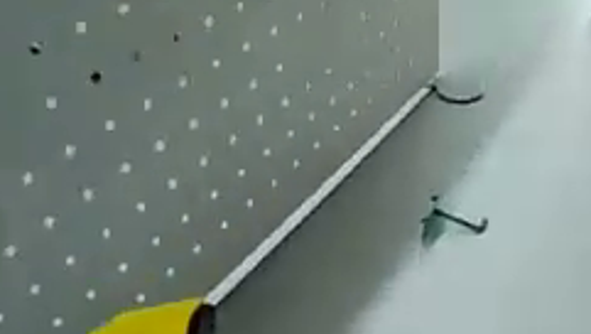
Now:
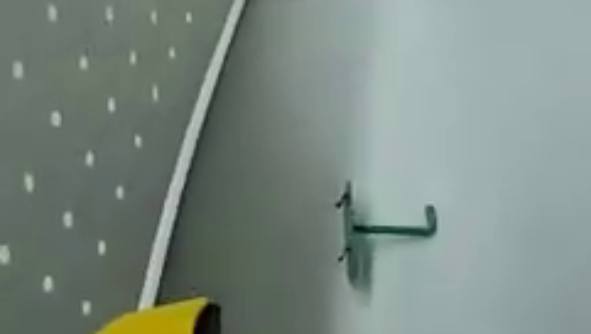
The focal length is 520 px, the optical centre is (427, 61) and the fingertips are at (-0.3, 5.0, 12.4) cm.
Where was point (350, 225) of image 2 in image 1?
[433, 208]
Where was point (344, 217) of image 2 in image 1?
[433, 207]
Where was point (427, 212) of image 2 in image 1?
[483, 221]
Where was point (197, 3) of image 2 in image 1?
[379, 93]
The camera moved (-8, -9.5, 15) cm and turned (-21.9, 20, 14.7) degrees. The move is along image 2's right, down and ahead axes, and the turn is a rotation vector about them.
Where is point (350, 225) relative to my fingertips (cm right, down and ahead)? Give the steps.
Match in image 1: (433, 208)
Lens distortion: small
Without the rotation = (433, 208) rotated by (21.9, -20, -14.7) degrees = (260, 25)
Shift in y = 25 - 225 = -200 px
Pixels from centre = 25 - 61 = -36 px
Depth = (focal length × move down - pixels from centre × move ahead) / shift = (520 × (-9.5) - (-36) × 15) / (-200) = (-4940 - (-540)) / (-200) = -4400 / (-200) = 22.0 cm
Right of the camera ≈ -3.4 cm
Down from the camera ≈ 7.2 cm
Offset = (right, down, depth) - fingertips = (-3.4, 7.2, 22.0) - (-0.3, 5.0, 12.4) = (-3.1, 2.2, 9.6) cm
Is that point where the fingertips would close? no
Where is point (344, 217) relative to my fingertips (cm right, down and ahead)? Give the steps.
Match in image 1: (433, 207)
Lens distortion: small
Without the rotation = (433, 207) rotated by (21.9, -20, -14.7) degrees = (260, 24)
Shift in y = 24 - 217 = -193 px
Pixels from centre = 24 - 61 = -37 px
Depth = (focal length × move down - pixels from centre × move ahead) / shift = (520 × (-9.5) - (-37) × 15) / (-193) = (-4940 - (-555)) / (-193) = -4385 / (-193) = 22.7 cm
Right of the camera ≈ -3.8 cm
Down from the camera ≈ 7.1 cm
Offset = (right, down, depth) - fingertips = (-3.8, 7.1, 22.7) - (-0.3, 5.0, 12.4) = (-3.5, 2.1, 10.3) cm
Is that point where the fingertips would close? no
